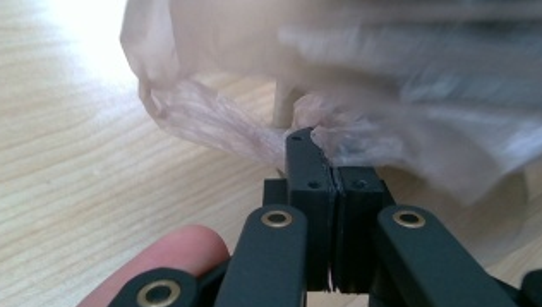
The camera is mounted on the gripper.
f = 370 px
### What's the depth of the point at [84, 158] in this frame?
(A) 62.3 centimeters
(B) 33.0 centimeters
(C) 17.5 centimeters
C

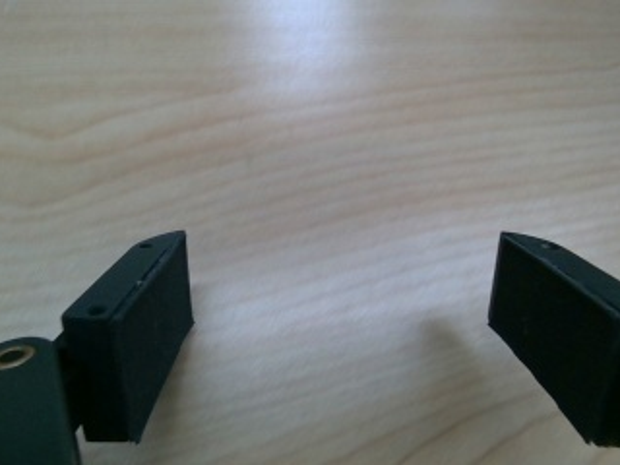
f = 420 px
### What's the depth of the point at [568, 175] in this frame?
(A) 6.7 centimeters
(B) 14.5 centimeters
B

